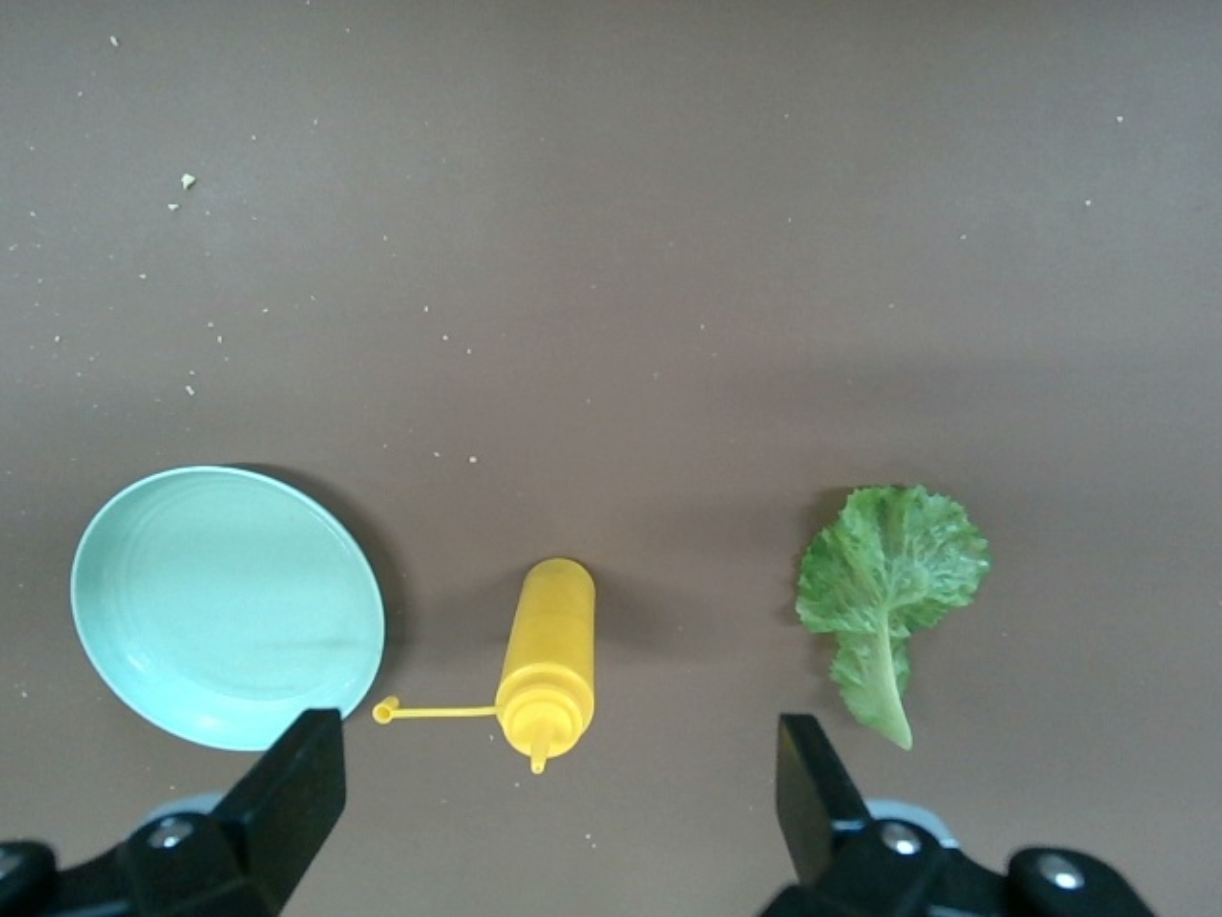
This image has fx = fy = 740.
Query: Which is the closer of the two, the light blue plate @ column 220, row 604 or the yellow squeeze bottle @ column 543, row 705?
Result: The yellow squeeze bottle is the nearer one.
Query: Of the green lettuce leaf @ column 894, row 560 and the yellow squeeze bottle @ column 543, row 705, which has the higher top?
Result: The yellow squeeze bottle is taller.
